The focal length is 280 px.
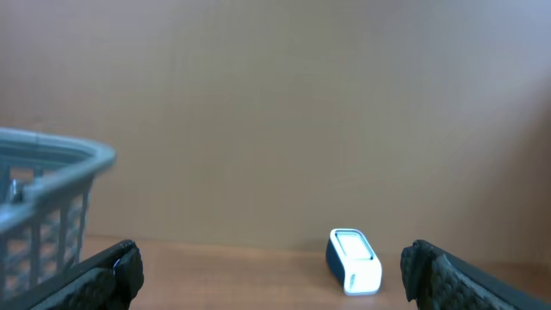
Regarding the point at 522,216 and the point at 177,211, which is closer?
the point at 177,211

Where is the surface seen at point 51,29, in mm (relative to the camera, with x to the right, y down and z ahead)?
(-424, -237, 520)

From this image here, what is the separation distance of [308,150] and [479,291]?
0.59 metres

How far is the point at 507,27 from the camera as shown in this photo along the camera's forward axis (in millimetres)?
645

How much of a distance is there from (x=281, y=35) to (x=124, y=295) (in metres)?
0.58

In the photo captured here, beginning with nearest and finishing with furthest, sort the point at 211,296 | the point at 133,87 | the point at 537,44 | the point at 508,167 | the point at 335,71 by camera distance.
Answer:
the point at 211,296 → the point at 133,87 → the point at 335,71 → the point at 537,44 → the point at 508,167

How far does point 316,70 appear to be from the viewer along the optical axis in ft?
2.01

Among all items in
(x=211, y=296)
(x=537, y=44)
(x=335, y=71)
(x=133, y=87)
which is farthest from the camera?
(x=537, y=44)

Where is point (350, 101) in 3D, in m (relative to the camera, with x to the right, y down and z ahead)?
(0.170, -0.125, 0.641)

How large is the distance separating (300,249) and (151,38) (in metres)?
0.59

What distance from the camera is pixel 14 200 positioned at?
176 mm

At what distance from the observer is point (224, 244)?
2.247 ft

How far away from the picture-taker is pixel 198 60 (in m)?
0.57

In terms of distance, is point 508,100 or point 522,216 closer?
point 508,100

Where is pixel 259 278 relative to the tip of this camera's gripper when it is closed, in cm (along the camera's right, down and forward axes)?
(-3.5, 22.3, 48.6)

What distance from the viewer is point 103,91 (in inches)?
22.11

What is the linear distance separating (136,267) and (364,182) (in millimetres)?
661

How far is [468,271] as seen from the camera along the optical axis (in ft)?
0.23

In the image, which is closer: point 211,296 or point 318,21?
point 211,296

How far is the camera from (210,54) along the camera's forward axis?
0.57 meters

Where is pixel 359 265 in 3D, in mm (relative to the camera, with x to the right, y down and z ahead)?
(171, 227, 575)

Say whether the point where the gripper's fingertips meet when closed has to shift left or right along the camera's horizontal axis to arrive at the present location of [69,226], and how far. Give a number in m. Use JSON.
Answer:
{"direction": "left", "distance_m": 0.192}

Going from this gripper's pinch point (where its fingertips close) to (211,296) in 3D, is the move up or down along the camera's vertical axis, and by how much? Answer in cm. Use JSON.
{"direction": "down", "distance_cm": 22.4}

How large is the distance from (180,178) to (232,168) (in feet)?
0.39

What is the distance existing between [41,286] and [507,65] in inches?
35.39

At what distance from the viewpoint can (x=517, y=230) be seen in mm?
806

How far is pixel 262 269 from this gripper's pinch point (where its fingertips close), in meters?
0.56
